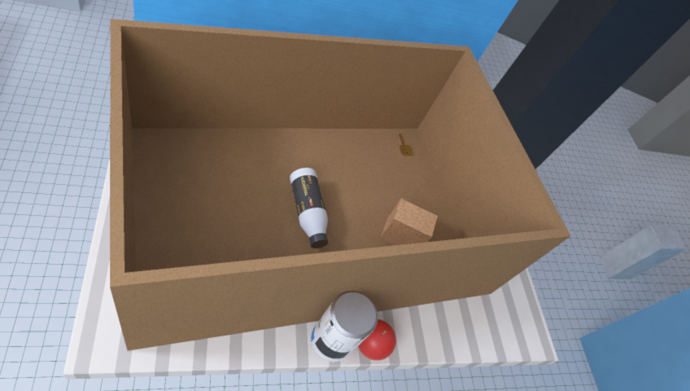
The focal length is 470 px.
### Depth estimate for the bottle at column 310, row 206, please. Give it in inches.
31.2 inches.

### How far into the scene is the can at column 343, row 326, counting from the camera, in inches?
24.2 inches.

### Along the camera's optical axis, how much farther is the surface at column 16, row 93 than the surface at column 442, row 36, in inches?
26.3 inches.

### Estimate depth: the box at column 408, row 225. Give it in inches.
31.5 inches.

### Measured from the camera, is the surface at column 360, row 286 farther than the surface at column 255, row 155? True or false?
False.

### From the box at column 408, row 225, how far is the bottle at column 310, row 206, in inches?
6.6 inches.

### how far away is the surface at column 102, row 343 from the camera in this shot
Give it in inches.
25.0 inches.

